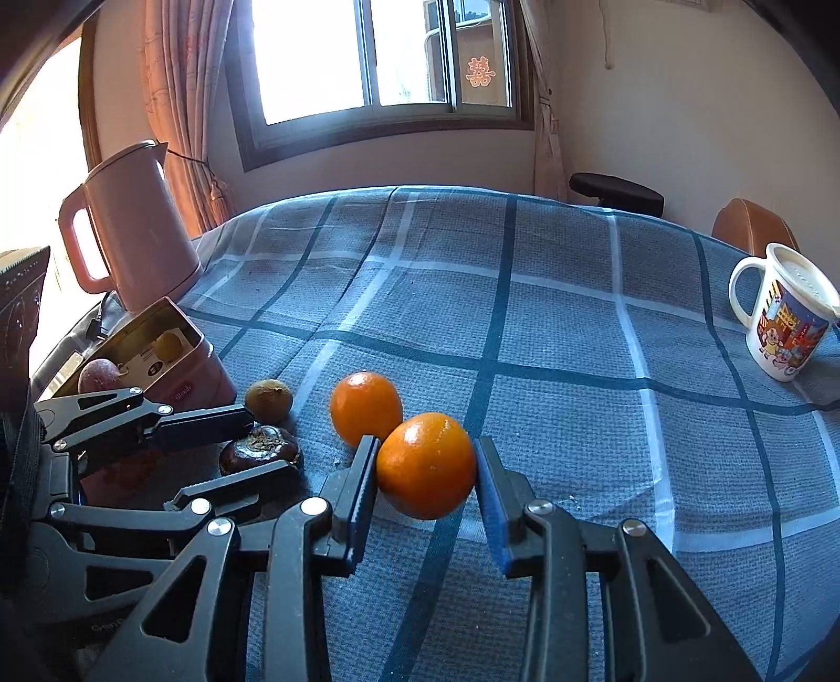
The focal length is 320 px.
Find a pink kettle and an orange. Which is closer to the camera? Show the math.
Pink kettle: at (156, 273), depth ≈ 29.9 cm
Orange: at (427, 460), depth ≈ 9.7 cm
Depths: 9.7 < 29.9
Answer: orange
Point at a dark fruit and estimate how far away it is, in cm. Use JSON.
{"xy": [266, 444], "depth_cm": 13.5}
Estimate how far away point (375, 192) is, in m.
0.330
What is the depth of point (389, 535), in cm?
12.5
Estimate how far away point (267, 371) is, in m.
0.209
